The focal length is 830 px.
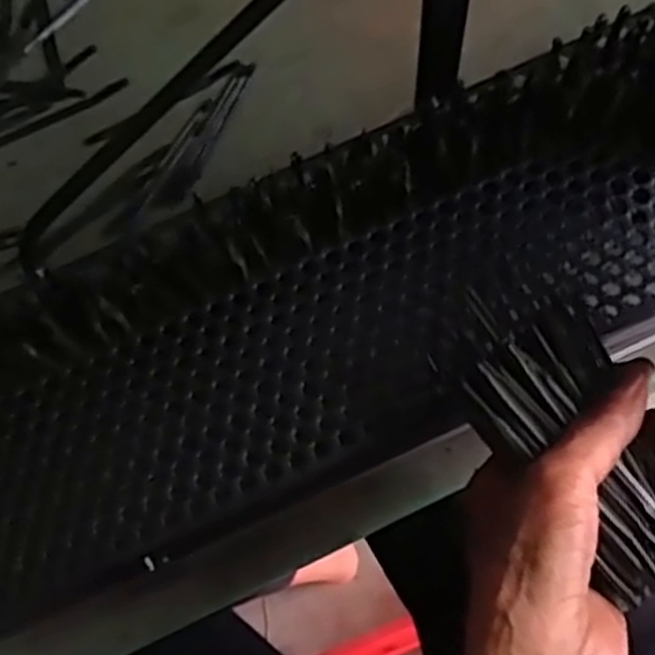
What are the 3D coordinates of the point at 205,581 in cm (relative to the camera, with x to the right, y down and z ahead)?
(-6.2, 13.0, 42.0)

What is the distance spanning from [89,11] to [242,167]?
15.7cm

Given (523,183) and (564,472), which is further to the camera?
(523,183)

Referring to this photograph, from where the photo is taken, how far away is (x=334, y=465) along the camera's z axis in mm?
364

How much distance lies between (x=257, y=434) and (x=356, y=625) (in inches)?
26.95

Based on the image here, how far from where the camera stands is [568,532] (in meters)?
0.288

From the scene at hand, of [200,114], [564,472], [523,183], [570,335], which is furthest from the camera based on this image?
[200,114]

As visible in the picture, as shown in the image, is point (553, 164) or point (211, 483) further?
point (553, 164)

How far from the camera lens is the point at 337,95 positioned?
51.9cm

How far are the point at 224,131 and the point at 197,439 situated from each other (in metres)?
0.222

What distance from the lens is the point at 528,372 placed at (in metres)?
0.331

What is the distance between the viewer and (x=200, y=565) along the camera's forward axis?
420mm

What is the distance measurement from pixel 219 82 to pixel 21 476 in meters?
0.277

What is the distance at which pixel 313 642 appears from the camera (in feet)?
3.162

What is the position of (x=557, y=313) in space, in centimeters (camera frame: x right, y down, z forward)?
(9.7, -0.6, 35.2)

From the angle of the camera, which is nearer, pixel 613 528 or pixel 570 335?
pixel 613 528

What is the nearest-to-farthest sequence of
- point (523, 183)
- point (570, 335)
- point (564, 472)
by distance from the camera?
point (564, 472) → point (570, 335) → point (523, 183)

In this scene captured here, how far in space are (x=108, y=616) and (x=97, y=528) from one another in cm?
9.2

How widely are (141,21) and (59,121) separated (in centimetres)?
8.5

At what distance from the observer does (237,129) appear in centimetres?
50.9

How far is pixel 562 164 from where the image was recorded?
0.397 meters

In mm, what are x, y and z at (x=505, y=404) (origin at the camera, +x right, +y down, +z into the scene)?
(70, 30, 326)

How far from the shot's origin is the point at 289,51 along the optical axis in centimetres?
53.4
